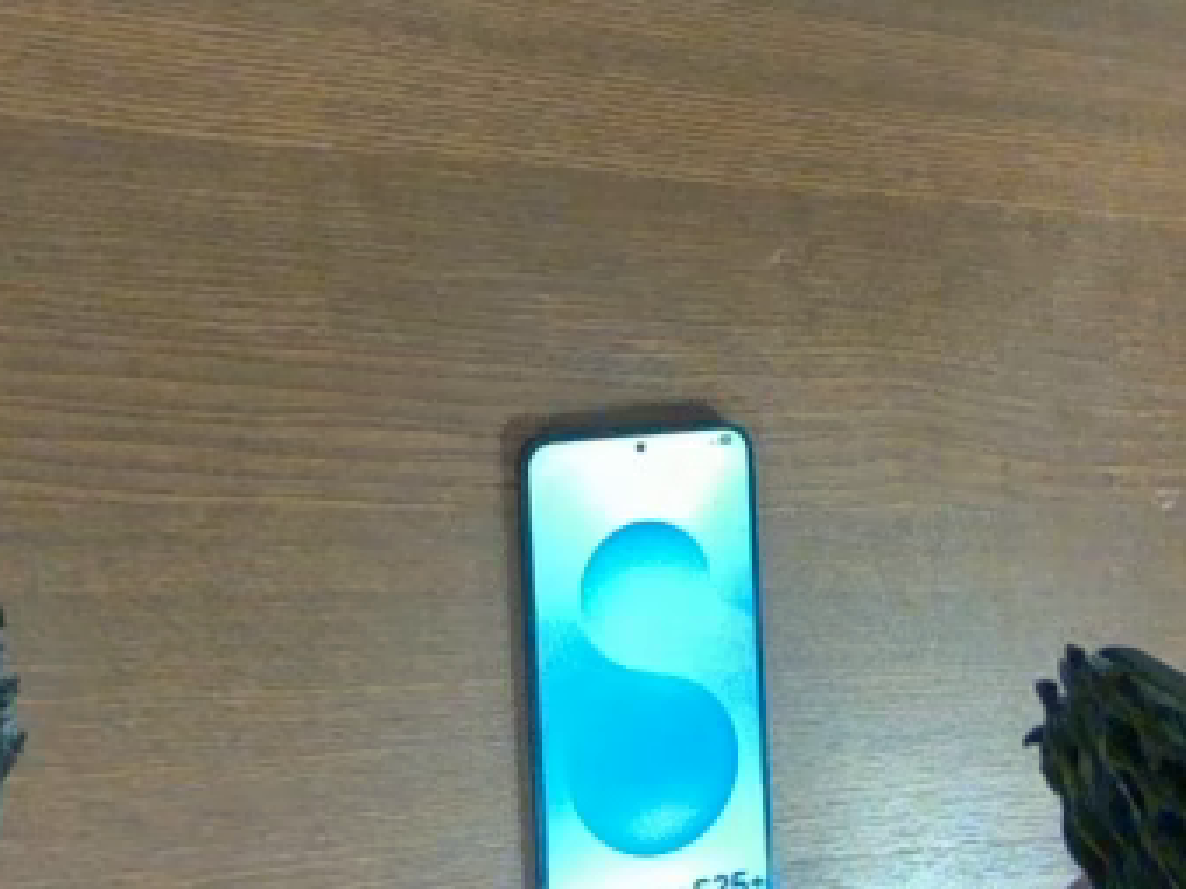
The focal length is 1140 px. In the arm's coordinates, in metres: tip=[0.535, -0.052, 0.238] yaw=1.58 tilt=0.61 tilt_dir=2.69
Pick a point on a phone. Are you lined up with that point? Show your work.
Phone: pixel (638, 491)
Spot straight below the gripper: (296, 476)
Offset right in the image: about 0.102 m
Offset up in the image: about -0.005 m
Image right, in the arm's axes = (cos(yaw), sin(yaw)) = (cos(1.58), sin(1.58)) = (-0.009, 1.000)
Image up, in the arm's axes = (-sin(yaw), cos(yaw)) = (-1.000, -0.009)
Move = offset right * image right + offset up * image up = 0.102 * (-0.009, 1.000) + (-0.005) * (-1.000, -0.009) = (0.004, 0.102) m
Target = tip + move = (0.535, -0.052) + (0.004, 0.102) = (0.539, 0.050) m
Distance to move = sqrt(0.004^2 + 0.102^2) = 0.102 m
Lined up (within 0.02 m)? 0.102 >= 0.02, so no
